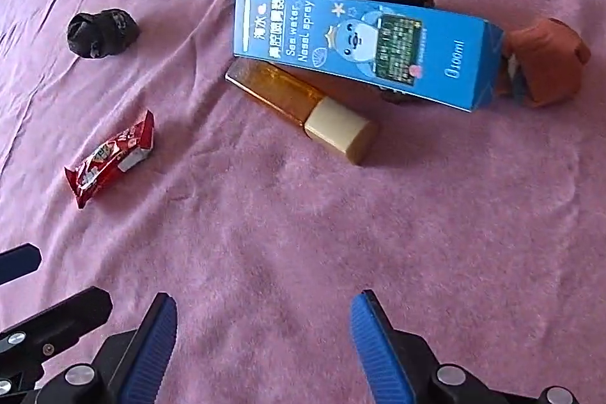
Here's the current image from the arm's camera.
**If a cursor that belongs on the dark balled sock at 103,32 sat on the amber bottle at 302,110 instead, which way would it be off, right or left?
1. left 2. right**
2

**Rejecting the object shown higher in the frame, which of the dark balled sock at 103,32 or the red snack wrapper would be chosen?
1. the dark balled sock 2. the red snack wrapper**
2

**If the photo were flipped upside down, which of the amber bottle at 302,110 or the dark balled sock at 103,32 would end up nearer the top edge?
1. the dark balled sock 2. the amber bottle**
2

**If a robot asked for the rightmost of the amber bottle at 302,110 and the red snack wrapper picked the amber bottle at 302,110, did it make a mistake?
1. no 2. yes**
1

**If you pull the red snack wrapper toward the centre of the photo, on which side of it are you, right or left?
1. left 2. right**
2

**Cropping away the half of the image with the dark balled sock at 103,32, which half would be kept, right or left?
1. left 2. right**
2

